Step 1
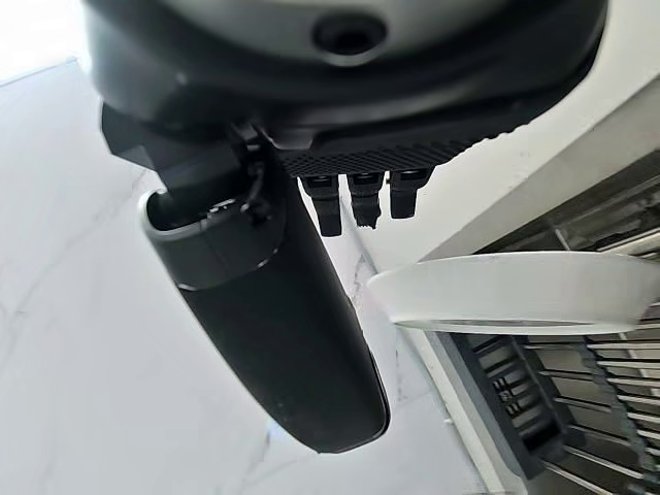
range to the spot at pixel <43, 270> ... 0.512m
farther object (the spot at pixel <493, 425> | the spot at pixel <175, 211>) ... The spot at pixel <493, 425>
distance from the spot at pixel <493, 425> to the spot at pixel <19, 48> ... 0.948m
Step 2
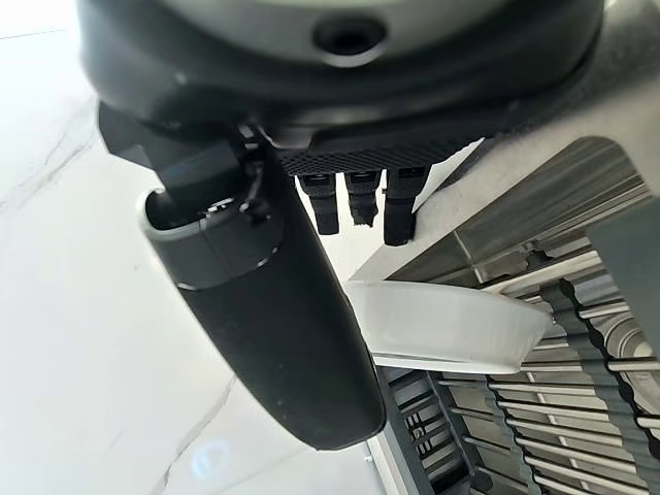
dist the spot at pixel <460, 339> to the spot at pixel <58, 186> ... 0.619m
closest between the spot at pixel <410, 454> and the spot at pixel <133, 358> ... The spot at pixel <410, 454>
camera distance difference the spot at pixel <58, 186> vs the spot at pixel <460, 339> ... 0.359m
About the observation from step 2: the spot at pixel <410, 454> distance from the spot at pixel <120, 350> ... 0.407m
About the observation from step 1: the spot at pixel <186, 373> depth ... 0.495m
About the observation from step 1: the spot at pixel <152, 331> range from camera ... 0.505m
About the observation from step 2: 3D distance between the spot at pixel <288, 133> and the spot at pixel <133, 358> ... 0.502m
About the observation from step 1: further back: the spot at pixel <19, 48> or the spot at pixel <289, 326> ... The spot at pixel <19, 48>
